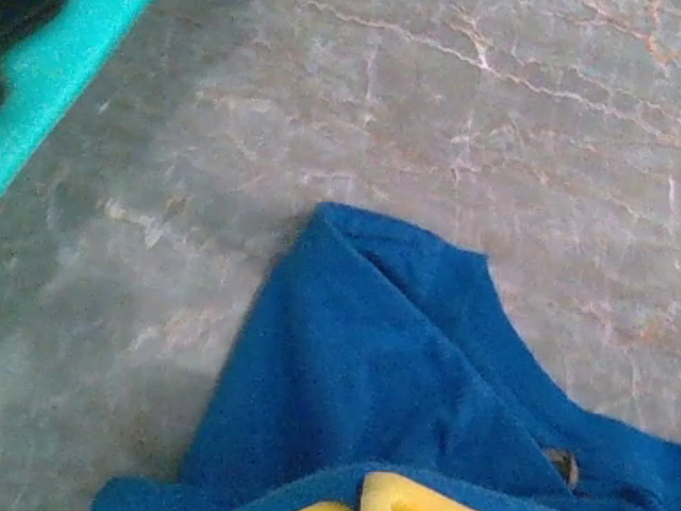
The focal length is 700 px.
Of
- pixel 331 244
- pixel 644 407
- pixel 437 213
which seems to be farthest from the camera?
pixel 644 407

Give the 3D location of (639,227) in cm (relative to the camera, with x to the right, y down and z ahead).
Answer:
(12.1, -1.1, 27.9)

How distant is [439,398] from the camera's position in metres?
0.23

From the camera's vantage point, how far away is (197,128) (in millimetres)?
221

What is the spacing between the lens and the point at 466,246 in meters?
0.25

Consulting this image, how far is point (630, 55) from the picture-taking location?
0.936 ft

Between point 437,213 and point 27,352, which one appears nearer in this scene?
point 27,352

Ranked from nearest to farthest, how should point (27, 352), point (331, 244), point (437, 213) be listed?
point (27, 352) → point (331, 244) → point (437, 213)

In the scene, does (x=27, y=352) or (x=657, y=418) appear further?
(x=657, y=418)

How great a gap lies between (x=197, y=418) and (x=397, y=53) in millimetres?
142

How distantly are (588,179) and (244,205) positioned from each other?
13.7 cm

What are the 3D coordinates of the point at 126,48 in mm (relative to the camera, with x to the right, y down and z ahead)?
(-66, -64, 215)

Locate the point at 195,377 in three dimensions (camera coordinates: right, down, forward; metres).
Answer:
(-0.044, 0.037, 0.214)

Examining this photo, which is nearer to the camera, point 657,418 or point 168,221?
point 168,221

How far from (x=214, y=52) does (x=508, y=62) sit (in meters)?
0.11

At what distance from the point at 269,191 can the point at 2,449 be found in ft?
0.36

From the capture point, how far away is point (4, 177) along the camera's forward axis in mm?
103

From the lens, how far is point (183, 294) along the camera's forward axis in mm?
215

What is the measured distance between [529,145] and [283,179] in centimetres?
9.8

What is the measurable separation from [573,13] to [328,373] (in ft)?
0.58

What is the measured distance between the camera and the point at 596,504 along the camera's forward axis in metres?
0.24

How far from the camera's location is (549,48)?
0.27 metres

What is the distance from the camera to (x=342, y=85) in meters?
0.24
